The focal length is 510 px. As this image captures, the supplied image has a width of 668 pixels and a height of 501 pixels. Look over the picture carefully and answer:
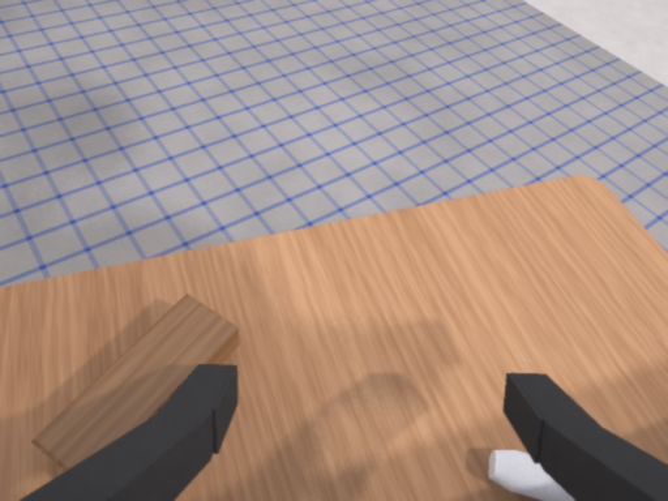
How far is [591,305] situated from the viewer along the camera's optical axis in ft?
0.638

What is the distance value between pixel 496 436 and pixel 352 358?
51 mm

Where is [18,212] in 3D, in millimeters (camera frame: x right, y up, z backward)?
(-120, 15, -193)

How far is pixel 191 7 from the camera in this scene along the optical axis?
30.2cm

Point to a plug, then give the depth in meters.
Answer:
[523,476], 0.144 meters

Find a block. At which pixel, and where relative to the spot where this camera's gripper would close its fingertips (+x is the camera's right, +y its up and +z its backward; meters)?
[138,381], offset (-0.065, 0.001, -0.005)

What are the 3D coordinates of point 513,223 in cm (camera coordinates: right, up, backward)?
(7.7, 1.1, -21.7)

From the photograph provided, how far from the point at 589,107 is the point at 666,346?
15.0 centimetres

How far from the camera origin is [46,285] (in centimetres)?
17.4

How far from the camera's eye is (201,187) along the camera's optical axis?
212 mm

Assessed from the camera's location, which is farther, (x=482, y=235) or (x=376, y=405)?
(x=482, y=235)

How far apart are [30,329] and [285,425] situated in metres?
0.088

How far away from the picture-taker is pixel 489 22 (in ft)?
1.083

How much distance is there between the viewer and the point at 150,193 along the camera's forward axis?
0.206 meters

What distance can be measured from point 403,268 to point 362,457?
0.241ft

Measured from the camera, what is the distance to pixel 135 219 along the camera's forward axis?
0.197m

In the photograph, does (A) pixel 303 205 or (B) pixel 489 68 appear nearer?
(A) pixel 303 205

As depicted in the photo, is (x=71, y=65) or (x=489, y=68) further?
(x=489, y=68)

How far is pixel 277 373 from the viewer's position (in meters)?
0.163
